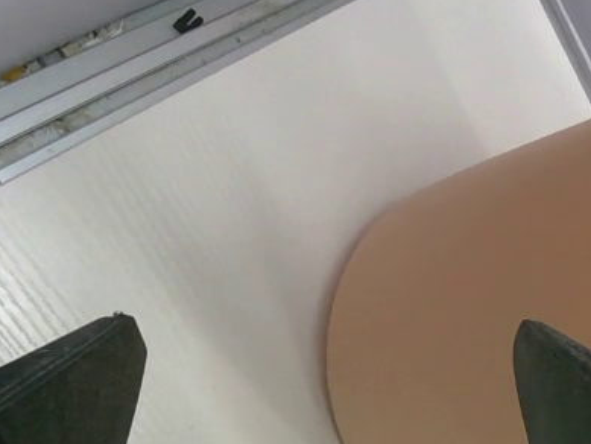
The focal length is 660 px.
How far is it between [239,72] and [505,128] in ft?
0.666

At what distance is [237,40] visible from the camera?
0.374m

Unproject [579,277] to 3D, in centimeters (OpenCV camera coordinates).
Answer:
(9.1, 1.8, 20.5)

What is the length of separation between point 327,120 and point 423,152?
72mm

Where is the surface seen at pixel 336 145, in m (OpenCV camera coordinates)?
(0.024, -0.044, 0.384)

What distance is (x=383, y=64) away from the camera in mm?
413

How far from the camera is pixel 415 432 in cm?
27.7

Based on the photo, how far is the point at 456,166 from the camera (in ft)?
1.406

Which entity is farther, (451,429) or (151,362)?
(151,362)

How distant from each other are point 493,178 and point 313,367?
0.463ft

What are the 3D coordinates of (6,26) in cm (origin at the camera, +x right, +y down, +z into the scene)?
(-11.8, -8.0, 28.5)

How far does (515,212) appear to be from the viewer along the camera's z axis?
0.812 feet

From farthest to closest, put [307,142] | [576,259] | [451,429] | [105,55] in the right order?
1. [307,142]
2. [105,55]
3. [451,429]
4. [576,259]

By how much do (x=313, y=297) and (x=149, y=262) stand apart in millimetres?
92

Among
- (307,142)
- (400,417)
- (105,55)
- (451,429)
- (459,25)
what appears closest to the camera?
(451,429)

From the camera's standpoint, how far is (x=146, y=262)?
0.318m

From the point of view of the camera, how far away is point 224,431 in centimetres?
32.0

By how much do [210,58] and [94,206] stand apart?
106mm

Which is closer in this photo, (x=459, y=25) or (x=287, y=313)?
(x=287, y=313)

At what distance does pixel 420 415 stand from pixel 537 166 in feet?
0.372

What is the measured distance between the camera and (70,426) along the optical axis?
4.48 inches

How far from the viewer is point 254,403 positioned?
330 mm

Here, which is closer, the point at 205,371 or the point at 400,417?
the point at 400,417
